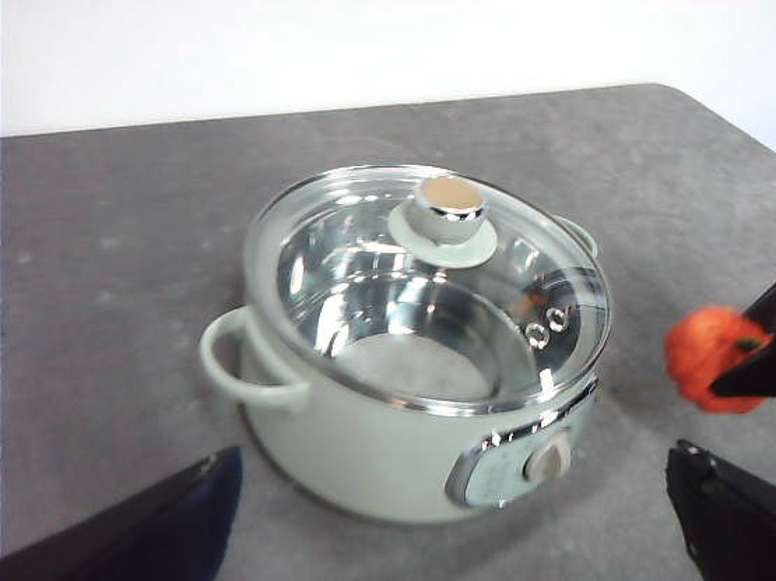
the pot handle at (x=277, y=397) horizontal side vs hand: Left
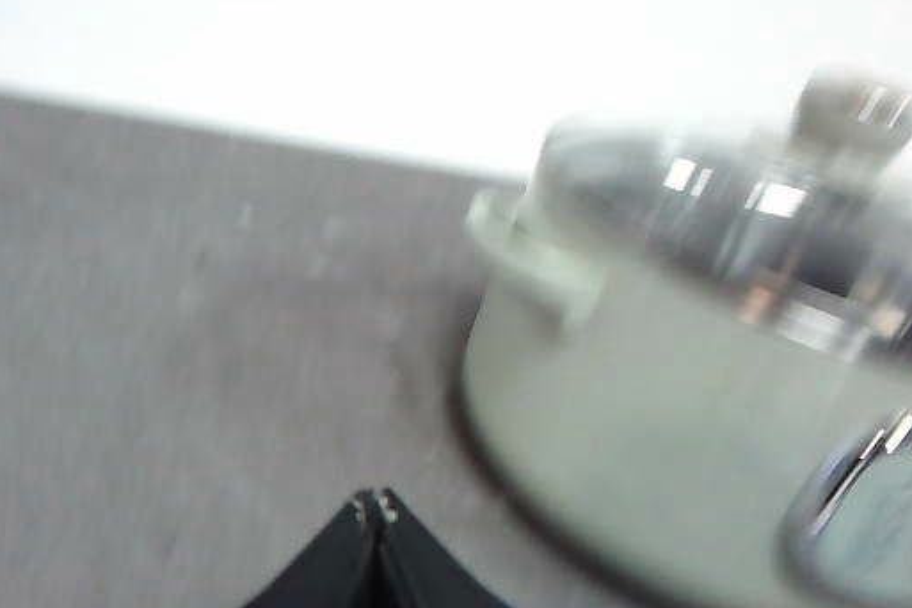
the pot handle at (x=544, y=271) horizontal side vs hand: Right
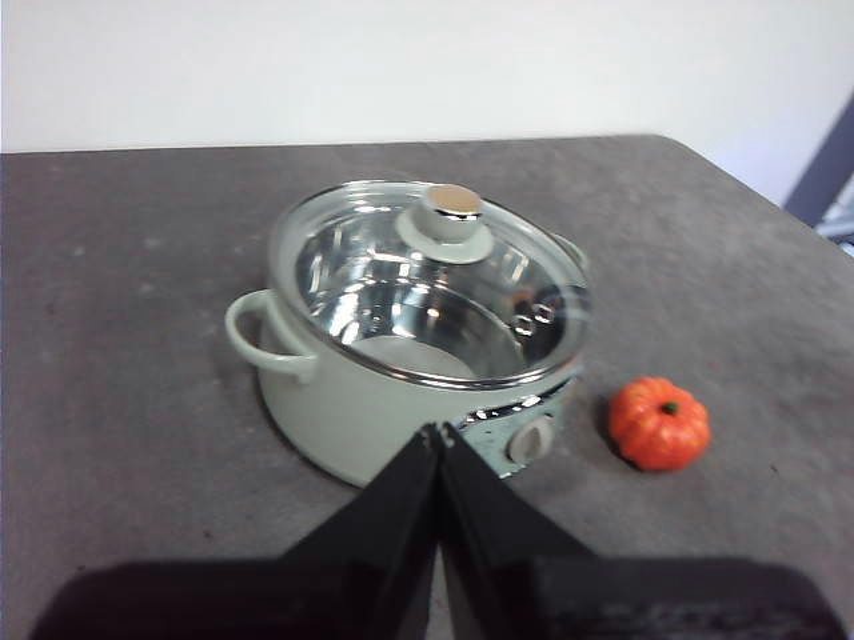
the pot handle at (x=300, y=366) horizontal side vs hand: Left
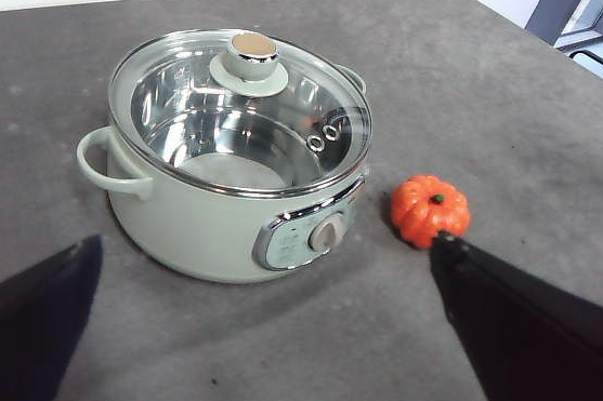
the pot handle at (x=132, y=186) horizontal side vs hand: Left
